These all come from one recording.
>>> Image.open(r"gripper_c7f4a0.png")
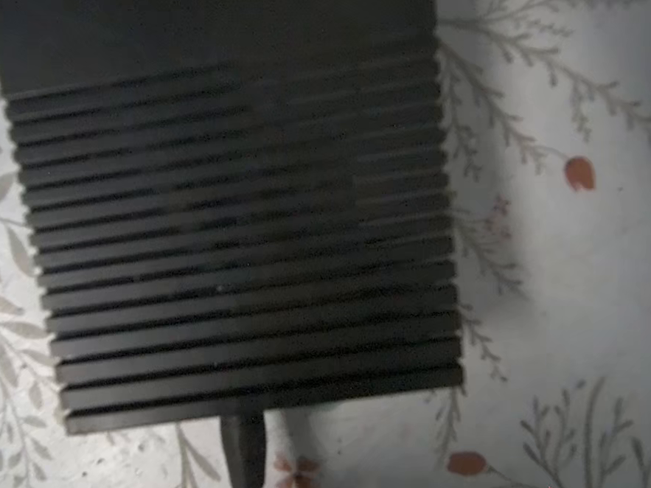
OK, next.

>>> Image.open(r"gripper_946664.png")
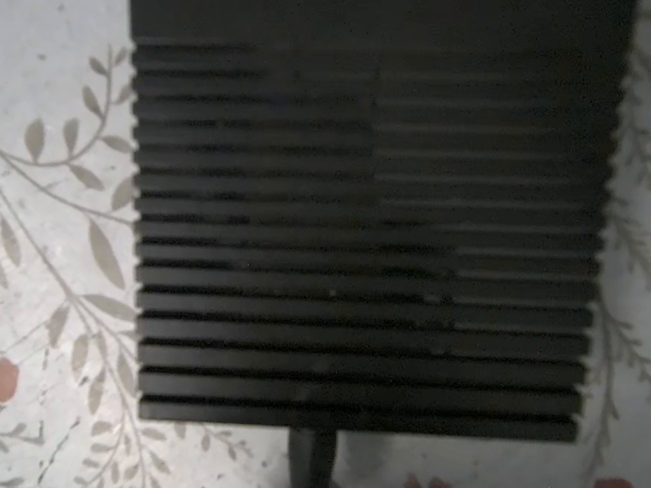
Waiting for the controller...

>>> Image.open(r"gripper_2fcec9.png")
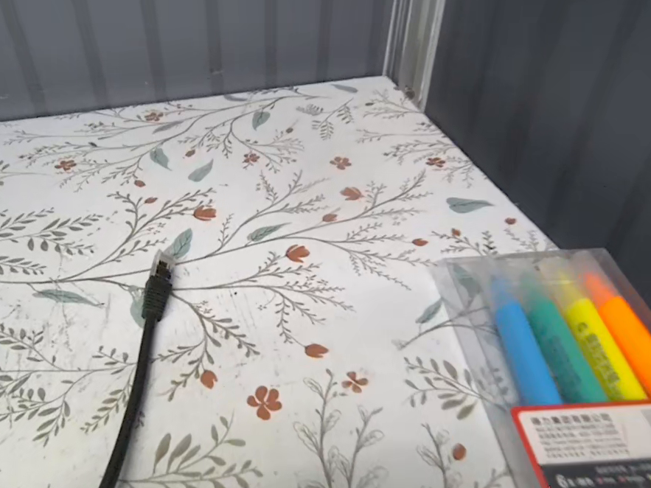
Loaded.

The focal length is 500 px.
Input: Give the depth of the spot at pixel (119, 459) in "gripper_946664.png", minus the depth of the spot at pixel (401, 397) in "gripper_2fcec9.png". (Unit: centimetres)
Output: -14.0
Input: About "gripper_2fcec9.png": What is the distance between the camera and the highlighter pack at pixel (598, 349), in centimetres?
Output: 24.9
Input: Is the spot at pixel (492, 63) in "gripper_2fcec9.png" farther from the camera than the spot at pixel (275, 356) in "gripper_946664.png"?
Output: Yes
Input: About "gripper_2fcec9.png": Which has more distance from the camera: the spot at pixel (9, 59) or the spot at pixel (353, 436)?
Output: spot at pixel (9, 59)
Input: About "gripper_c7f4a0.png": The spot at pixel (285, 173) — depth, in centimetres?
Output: 7.6
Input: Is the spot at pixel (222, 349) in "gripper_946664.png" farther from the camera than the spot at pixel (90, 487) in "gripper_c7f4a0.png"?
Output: No
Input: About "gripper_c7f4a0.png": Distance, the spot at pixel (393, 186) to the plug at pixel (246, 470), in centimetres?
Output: 5.9
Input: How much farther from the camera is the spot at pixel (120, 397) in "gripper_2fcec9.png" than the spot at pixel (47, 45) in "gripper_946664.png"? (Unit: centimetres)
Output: 13.8
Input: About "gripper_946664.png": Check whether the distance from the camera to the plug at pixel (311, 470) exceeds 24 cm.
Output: No
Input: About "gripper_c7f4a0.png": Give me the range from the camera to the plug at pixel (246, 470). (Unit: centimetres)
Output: 9.4
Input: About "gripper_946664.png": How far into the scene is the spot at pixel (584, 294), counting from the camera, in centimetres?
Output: 7.4
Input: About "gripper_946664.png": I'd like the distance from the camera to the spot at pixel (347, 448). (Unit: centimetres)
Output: 10.2
